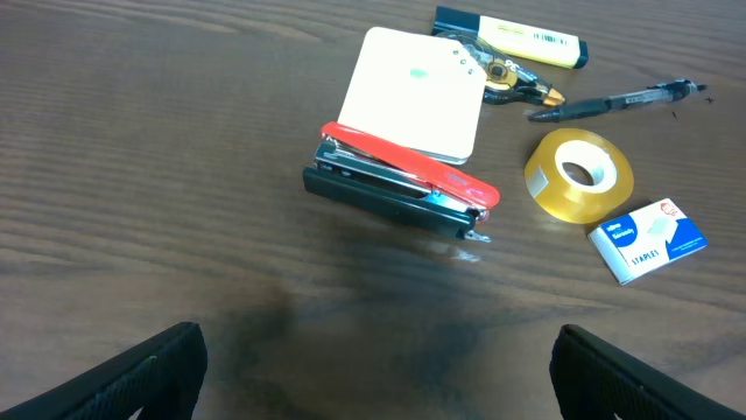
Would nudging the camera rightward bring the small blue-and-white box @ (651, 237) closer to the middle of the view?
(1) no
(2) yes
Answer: (2)
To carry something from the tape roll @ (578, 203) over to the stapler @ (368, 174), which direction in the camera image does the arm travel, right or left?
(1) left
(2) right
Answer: (1)
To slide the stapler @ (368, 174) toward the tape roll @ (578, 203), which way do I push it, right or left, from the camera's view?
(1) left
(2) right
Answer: (2)
